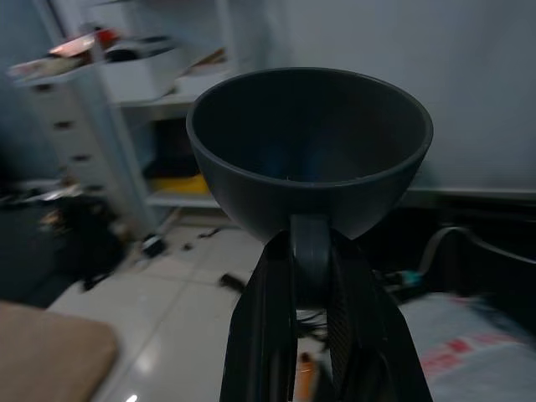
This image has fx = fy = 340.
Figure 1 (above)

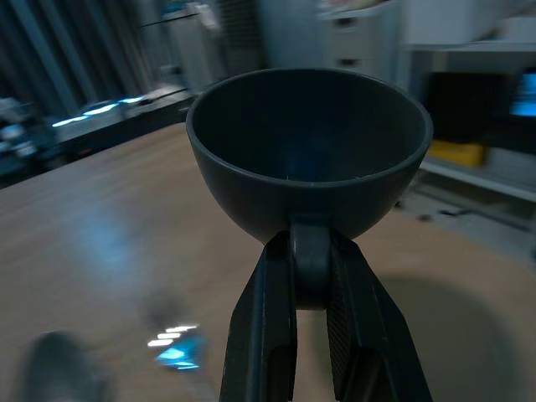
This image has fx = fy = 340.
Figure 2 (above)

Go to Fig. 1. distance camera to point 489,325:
692 millimeters
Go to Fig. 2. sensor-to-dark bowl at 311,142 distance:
171 millimeters
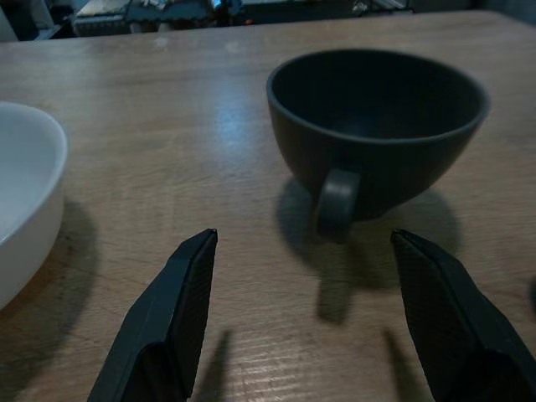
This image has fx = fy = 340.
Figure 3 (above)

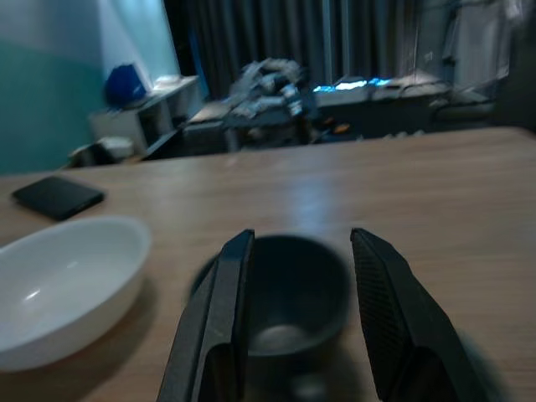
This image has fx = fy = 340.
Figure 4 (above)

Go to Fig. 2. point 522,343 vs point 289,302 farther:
Point 522,343
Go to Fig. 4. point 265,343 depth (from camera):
222 millimeters
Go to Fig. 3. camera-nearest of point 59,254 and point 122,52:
Point 59,254
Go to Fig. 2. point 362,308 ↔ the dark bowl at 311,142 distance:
112 millimeters
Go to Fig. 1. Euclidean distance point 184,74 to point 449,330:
1022 millimeters
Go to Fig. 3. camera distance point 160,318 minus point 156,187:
-129 millimeters
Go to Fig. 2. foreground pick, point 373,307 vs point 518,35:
Point 373,307
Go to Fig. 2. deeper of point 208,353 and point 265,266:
Point 208,353
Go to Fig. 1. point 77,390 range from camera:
906 millimeters
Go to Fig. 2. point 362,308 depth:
72 millimeters
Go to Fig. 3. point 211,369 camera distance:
126 millimeters
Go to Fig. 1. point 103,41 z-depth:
1165 millimeters
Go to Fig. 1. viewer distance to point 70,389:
899 millimeters
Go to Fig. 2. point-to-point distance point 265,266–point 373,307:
26 millimeters
